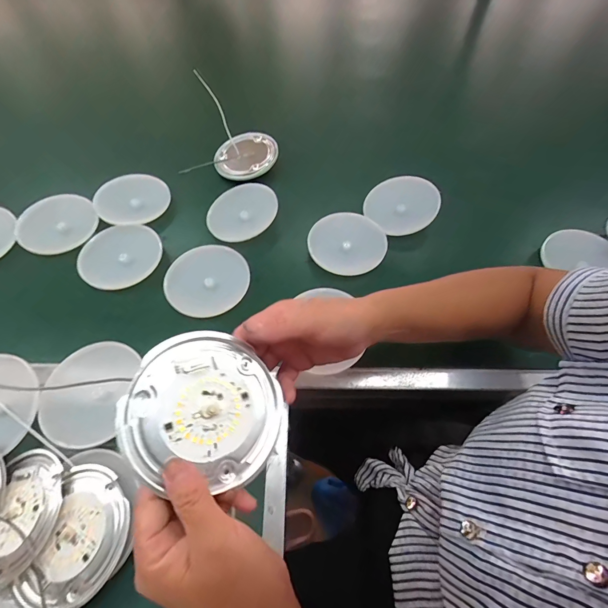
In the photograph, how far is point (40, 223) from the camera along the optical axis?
0.484 m

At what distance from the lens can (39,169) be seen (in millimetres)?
1472

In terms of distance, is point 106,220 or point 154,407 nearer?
point 154,407

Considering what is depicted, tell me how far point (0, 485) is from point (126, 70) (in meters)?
2.198

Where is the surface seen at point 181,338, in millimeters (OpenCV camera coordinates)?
(-88, 24, 233)

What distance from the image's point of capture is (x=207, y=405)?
224 millimetres

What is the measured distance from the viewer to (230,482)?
0.707ft

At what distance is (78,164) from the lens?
149.0 cm

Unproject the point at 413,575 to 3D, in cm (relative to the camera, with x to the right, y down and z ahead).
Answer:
(9.9, 24.4, 29.3)

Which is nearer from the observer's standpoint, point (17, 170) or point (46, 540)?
point (46, 540)

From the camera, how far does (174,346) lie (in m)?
0.229

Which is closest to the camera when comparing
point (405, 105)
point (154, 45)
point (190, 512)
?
point (190, 512)

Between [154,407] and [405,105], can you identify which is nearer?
[154,407]

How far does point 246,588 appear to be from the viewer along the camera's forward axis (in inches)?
6.84

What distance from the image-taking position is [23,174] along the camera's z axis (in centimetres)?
146.1

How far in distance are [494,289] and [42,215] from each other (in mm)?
609

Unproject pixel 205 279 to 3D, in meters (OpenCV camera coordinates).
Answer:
(-0.136, -0.034, 0.452)

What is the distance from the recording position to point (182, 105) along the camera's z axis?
1909 millimetres

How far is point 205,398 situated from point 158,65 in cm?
214.7

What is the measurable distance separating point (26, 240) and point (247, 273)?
1.074 ft

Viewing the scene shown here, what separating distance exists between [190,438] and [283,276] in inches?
11.48

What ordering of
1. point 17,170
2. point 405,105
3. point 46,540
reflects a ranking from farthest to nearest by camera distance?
point 17,170 → point 405,105 → point 46,540

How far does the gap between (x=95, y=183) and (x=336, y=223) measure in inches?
59.20
